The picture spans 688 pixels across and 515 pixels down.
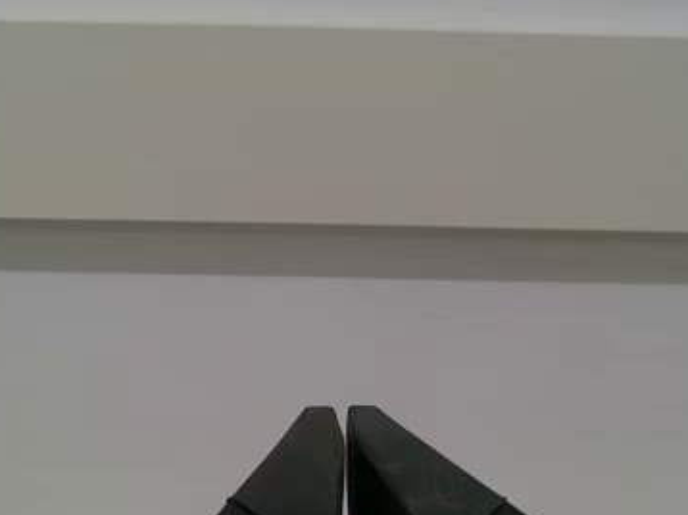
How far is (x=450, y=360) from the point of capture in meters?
0.540

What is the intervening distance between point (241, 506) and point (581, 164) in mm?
442

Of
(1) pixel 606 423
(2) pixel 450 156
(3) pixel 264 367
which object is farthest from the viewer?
(1) pixel 606 423

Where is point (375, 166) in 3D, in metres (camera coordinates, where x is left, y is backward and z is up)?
(-0.018, -0.458, 0.053)

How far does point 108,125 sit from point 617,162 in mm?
305

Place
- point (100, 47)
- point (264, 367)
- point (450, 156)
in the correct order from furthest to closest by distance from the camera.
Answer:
point (264, 367) > point (450, 156) > point (100, 47)

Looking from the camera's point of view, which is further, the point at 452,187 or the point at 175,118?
the point at 452,187

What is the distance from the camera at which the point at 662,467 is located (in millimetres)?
590

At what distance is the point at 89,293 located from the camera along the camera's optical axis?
48.7cm

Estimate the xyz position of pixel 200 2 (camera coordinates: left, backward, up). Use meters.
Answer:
(0.084, -0.446, 0.148)

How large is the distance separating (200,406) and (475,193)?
0.771 feet

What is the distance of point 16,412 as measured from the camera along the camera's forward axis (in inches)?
19.75

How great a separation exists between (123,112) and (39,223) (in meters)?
0.099

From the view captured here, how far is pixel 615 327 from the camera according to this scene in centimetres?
55.2

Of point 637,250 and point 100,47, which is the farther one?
point 637,250

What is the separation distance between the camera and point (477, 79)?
1.492 ft

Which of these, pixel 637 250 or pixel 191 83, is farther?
pixel 637 250

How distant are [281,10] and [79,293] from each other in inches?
8.65

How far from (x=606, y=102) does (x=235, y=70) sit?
0.219 meters

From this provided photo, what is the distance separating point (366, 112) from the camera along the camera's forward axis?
0.449m

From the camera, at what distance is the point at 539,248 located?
52.6 cm

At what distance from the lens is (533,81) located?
46.0cm

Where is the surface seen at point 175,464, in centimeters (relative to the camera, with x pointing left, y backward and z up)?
(12.2, -53.0, -15.0)
